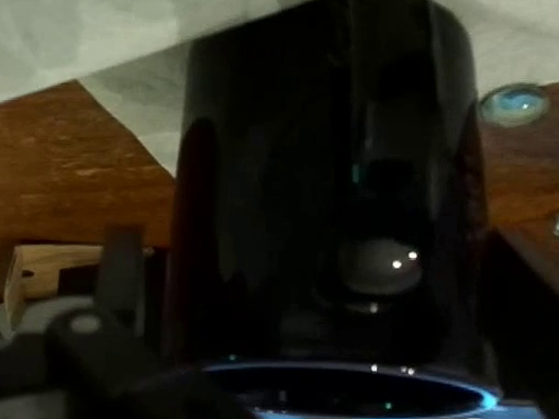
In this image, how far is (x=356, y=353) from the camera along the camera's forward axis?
16.8 centimetres

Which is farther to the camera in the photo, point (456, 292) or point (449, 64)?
point (449, 64)

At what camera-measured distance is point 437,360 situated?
16.9 cm

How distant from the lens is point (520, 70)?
251mm

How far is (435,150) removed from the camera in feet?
0.598

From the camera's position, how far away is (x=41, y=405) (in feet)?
0.367

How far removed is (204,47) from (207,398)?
5.66 inches

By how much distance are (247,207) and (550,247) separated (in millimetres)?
239

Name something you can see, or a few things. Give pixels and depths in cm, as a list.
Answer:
- mug (323, 182): 18.2 cm

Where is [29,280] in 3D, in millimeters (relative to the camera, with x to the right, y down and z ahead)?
(-131, 37, 409)

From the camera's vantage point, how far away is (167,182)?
12.50 inches

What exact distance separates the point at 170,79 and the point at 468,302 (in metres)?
0.118

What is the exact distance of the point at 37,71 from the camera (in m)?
0.239

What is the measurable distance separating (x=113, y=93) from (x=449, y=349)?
0.137 metres

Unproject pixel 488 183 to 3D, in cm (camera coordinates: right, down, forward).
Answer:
(7.9, -1.0, 32.7)

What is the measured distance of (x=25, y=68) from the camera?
237 mm

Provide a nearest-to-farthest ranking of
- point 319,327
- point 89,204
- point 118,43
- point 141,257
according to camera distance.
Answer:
point 141,257 → point 319,327 → point 118,43 → point 89,204

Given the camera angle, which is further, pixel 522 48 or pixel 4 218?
pixel 4 218
